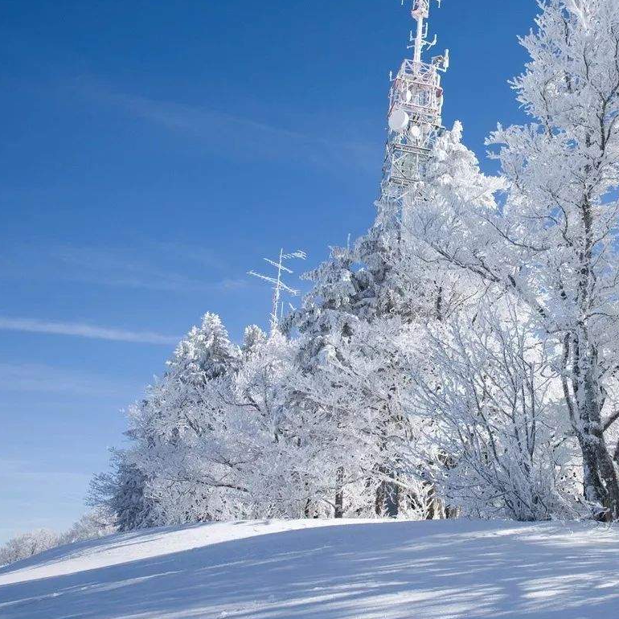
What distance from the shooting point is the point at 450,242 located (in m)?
10.3

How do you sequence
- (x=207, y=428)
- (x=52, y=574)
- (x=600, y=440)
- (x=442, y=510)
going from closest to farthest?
(x=52, y=574), (x=600, y=440), (x=442, y=510), (x=207, y=428)

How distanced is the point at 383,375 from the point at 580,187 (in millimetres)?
8870

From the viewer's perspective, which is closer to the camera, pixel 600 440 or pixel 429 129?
pixel 600 440

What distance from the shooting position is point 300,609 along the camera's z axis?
3.99 metres

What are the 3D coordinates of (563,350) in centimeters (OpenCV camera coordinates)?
(363, 58, 922)

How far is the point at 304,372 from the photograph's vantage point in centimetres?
1910

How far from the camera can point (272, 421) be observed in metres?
20.0

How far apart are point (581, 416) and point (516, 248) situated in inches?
107

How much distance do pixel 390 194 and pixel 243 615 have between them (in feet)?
59.7

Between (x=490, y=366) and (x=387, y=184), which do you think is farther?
(x=387, y=184)

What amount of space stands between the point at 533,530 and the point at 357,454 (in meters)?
11.2

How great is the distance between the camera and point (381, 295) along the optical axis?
19072mm

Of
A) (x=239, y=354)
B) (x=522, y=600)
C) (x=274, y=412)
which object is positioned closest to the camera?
(x=522, y=600)

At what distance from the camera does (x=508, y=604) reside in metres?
3.88

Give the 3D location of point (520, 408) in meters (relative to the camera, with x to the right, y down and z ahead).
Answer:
(2.88, 1.35, 8.85)

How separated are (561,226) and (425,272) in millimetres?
3622

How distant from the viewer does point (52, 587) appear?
6001 mm

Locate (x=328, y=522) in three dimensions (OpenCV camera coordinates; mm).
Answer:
(245, 2736, 8427)

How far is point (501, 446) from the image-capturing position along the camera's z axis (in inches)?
318

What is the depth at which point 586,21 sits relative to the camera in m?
9.17

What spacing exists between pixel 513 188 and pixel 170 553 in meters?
7.43

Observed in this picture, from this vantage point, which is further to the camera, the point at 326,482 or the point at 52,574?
the point at 326,482
